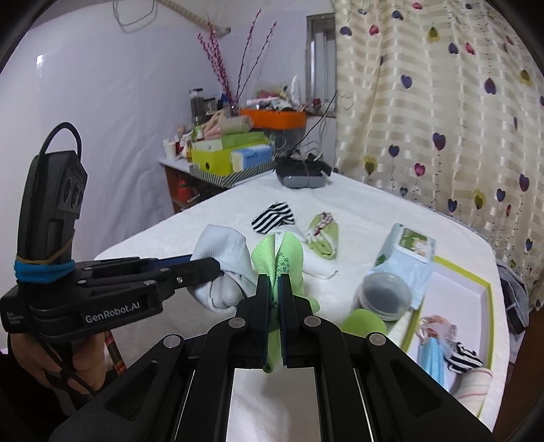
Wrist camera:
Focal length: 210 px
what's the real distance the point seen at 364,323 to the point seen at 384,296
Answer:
approximately 51 mm
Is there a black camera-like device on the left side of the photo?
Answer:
Yes, a black camera-like device is on the left side.
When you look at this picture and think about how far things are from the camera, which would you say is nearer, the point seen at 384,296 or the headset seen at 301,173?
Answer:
the point seen at 384,296
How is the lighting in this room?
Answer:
The room is brightly and fairly evenly lit.
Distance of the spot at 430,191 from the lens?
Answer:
approximately 619 mm
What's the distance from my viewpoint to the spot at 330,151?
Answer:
approximately 830 mm
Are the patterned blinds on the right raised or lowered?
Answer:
Lowered
